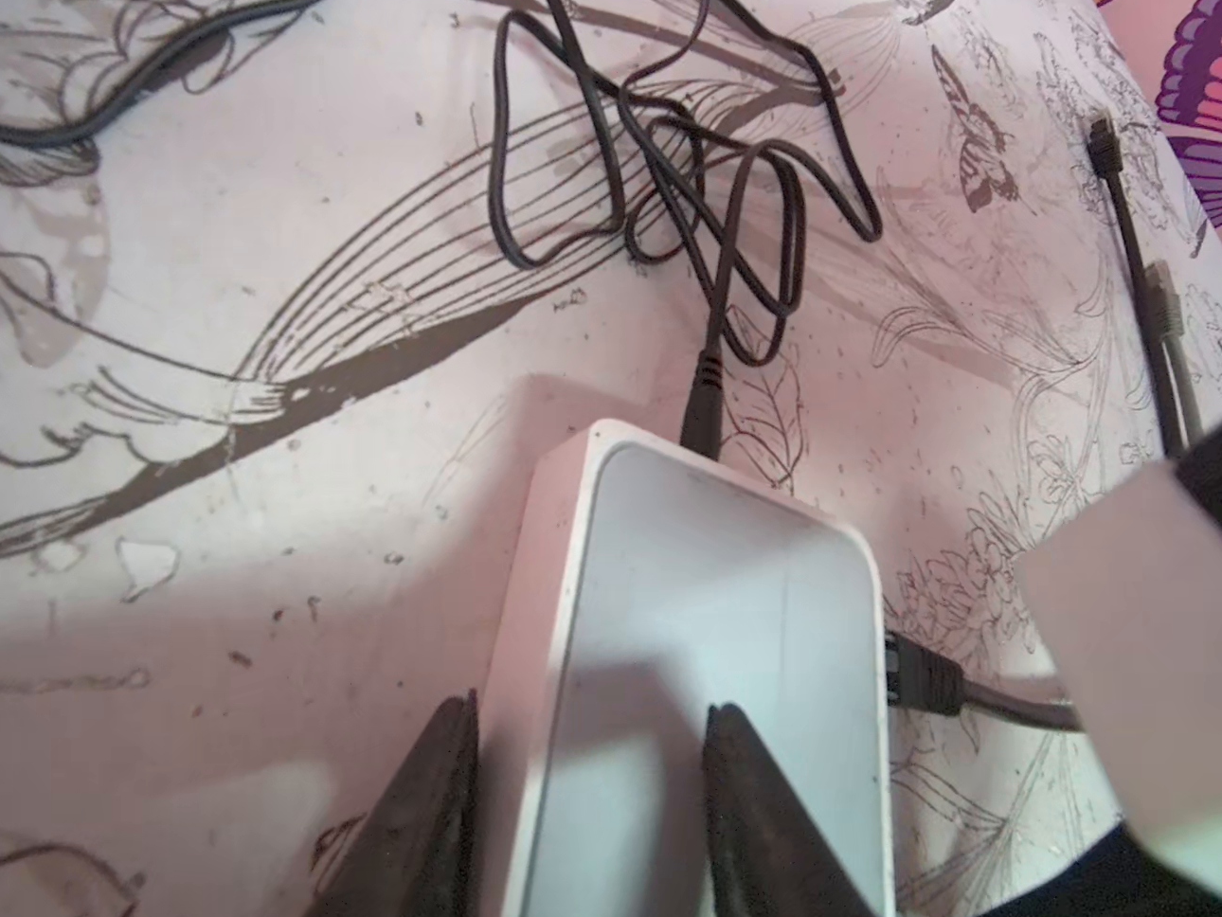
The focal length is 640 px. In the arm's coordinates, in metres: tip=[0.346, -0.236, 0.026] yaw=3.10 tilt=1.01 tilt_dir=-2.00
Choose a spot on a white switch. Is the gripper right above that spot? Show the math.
White switch: at (711, 569)
Where the gripper would land: (585, 747)
Offset right in the image ≈ 0.017 m
Offset up in the image ≈ 0.024 m
Image right, in the arm's axes = (cos(yaw), sin(yaw)) = (cos(3.10), sin(3.10)) = (-0.999, 0.042)
Image up, in the arm's axes = (-sin(yaw), cos(yaw)) = (-0.042, -0.999)
Move = offset right · image right + offset up · image up = 0.017 · (-0.999, 0.042) + 0.024 · (-0.042, -0.999) = (-0.018, -0.023) m
Target = tip + move = (0.346, -0.236) + (-0.018, -0.023) = (0.328, -0.259) m
Length of the move = √((-0.018)² + (-0.023)²) = 0.029 m
Lined up (within 0.02 m)? 0.029 ≥ 0.02, so no
